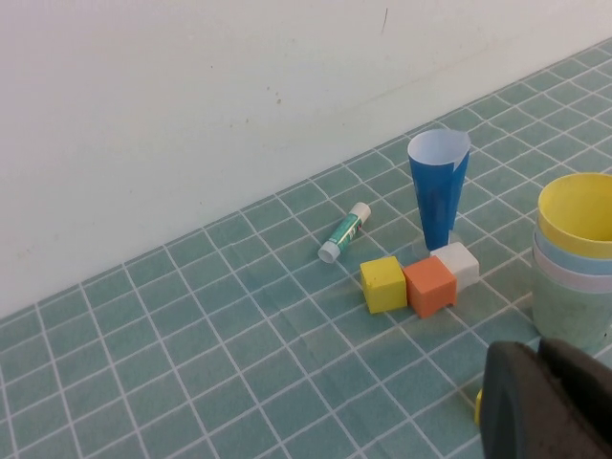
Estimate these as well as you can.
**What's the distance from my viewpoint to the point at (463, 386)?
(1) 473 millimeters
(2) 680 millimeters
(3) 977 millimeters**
(1)

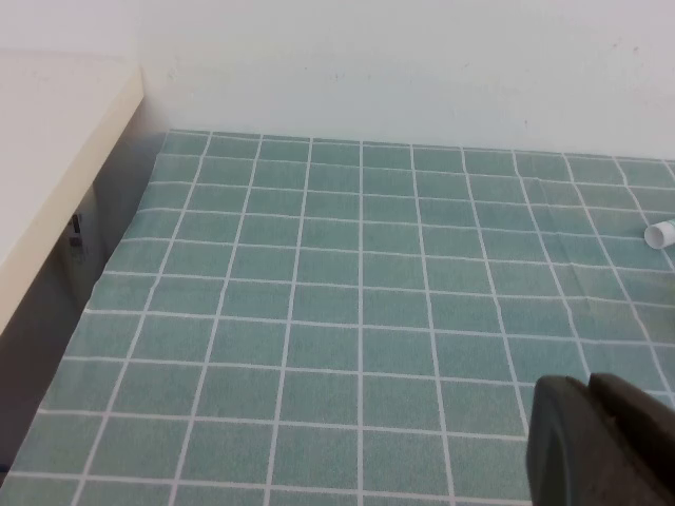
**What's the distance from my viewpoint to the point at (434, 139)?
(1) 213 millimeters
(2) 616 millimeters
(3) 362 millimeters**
(2)

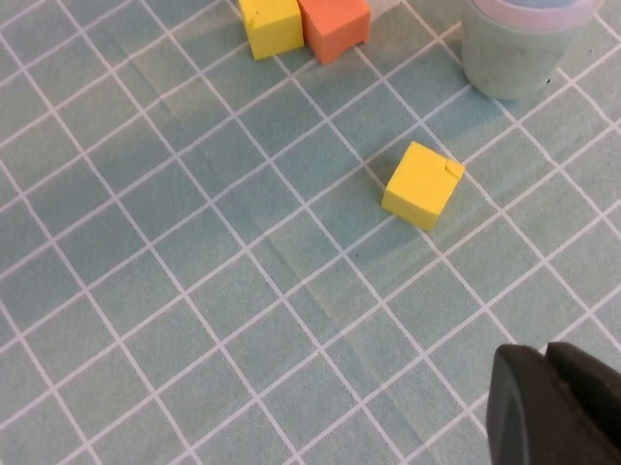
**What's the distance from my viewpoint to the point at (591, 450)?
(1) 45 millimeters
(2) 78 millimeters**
(2)

